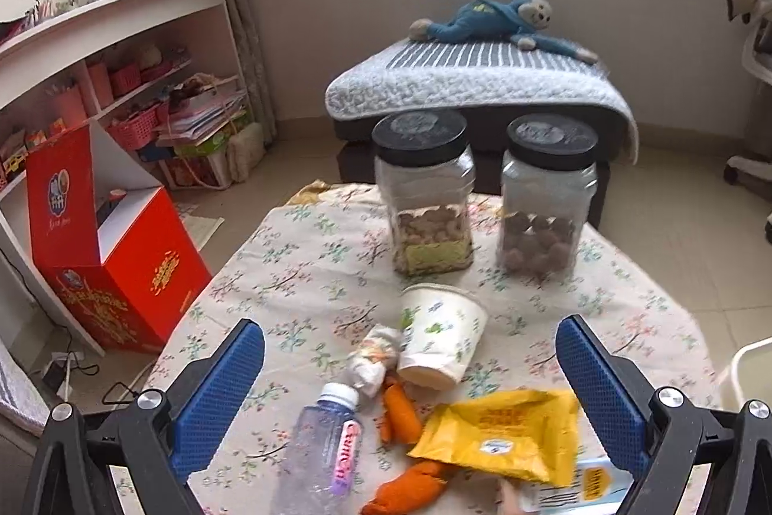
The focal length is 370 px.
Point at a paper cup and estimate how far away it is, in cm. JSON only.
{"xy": [442, 320], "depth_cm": 30.1}
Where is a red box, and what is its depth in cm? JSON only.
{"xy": [127, 277], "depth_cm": 52.1}
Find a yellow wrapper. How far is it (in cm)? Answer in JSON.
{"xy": [517, 434], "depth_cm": 22.9}
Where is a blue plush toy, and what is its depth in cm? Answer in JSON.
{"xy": [517, 20], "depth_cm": 76.8}
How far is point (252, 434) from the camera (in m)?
0.272
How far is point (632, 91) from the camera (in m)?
1.029
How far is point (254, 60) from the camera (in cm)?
117.2
